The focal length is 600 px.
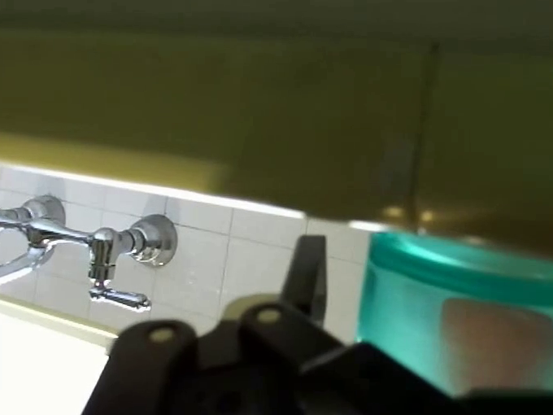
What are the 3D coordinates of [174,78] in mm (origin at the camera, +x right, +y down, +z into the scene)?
(-18, -23, 110)

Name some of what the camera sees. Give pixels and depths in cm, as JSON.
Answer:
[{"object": "cup", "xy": [512, 334], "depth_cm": 13.9}]

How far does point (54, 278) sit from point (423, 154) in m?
0.99

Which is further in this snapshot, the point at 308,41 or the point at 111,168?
the point at 111,168

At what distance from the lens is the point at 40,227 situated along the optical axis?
0.85 m

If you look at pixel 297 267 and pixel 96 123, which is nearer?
pixel 96 123

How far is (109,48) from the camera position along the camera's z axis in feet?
0.39

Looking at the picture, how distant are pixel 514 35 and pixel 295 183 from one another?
0.129 ft

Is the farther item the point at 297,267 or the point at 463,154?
the point at 297,267

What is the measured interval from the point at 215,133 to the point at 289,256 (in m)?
0.67

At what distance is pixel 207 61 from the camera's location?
0.11 metres

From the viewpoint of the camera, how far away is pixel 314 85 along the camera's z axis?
0.10 meters

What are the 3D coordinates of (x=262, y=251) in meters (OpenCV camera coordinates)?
(-0.017, 0.057, 0.787)

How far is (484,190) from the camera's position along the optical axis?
7.9 cm

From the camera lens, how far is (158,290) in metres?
0.88

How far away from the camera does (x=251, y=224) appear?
79.5 centimetres

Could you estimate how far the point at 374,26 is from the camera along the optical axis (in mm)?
91
